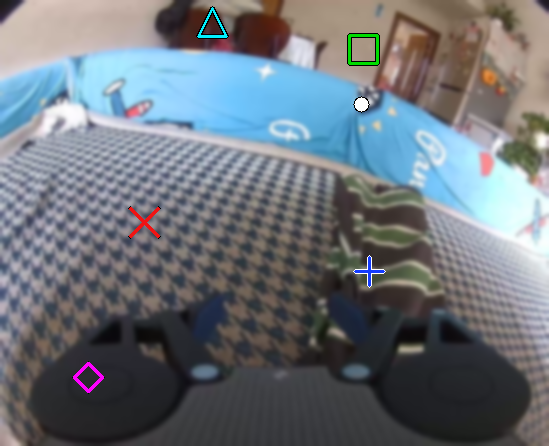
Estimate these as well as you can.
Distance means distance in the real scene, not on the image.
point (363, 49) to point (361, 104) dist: 3909 millimetres.
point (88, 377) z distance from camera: 45 millimetres.
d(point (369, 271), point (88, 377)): 272 millimetres.
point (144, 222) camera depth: 262 millimetres.
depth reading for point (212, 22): 1110 millimetres.
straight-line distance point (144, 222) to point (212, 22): 1566 millimetres.
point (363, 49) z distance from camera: 3040 millimetres.
